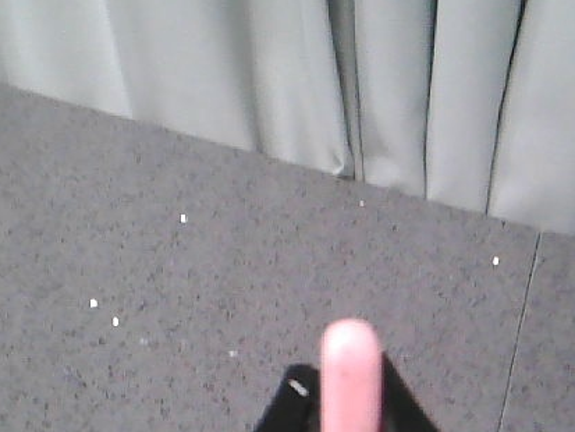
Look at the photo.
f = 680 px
### What's the z-distance of pixel (124,108) from the camera, in mm? No need to be exact. Write numbers in words.
Six hundred nine millimetres

### distance camera pixel (297,216)
Use mm. No need to be exact. Write numbers in words.
Five hundred eleven millimetres

### I need the actual distance from pixel (213,418) to pixel (63,127), not the on-screen one. Use mm. No need to be exact. Write numbers in words.
Three hundred twenty-eight millimetres

